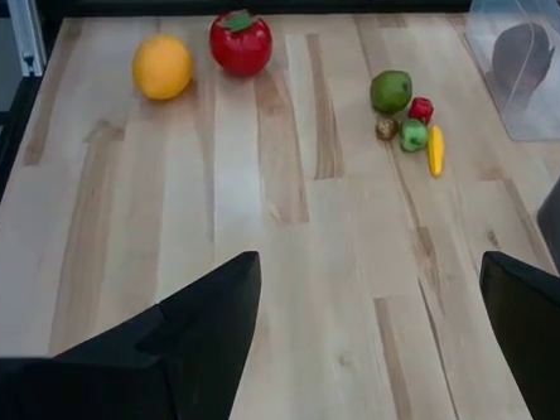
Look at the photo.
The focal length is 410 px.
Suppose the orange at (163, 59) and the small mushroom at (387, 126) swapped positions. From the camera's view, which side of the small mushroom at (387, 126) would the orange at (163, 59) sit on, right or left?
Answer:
right
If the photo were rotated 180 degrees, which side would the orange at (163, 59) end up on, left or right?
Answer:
right
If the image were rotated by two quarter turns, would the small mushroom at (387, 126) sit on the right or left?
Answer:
left
